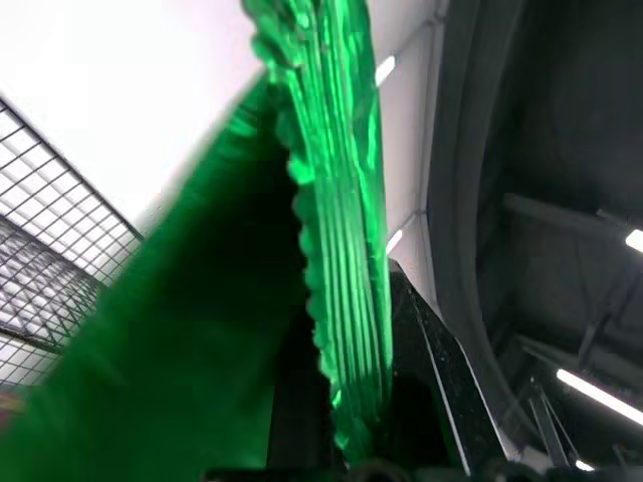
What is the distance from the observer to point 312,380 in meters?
0.07

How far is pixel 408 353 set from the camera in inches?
2.66

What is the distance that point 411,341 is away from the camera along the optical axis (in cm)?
7.0

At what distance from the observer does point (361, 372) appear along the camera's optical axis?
0.197ft

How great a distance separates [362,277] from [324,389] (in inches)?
0.79

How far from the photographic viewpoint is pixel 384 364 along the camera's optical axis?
2.45 inches

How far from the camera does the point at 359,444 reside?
62 millimetres

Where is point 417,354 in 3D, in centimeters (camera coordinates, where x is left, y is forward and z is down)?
(-1.6, 6.8, 1.9)

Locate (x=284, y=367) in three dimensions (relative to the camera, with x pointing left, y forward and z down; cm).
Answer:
(0.6, 6.9, 2.2)

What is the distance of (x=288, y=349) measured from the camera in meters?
0.07

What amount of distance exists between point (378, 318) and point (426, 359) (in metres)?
0.01

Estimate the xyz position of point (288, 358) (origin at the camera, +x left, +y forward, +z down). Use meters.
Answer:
(0.006, 0.070, 0.020)

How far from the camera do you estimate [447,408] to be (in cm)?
6.1

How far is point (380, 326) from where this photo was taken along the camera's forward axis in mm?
62
